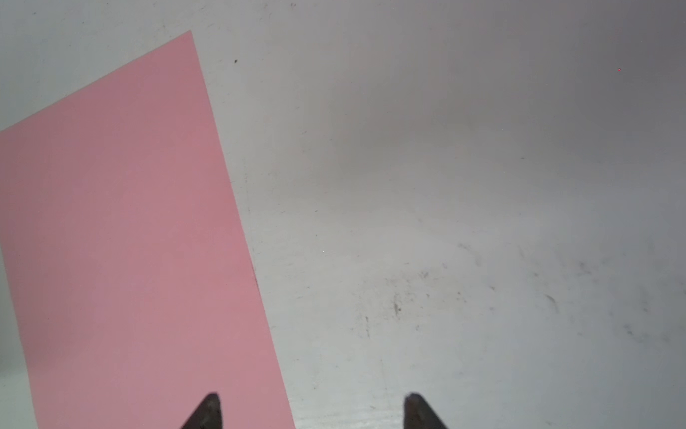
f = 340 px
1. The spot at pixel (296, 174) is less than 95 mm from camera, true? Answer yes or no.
no
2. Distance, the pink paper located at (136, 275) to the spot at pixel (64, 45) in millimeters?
176 mm
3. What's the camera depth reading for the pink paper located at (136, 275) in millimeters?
226 mm
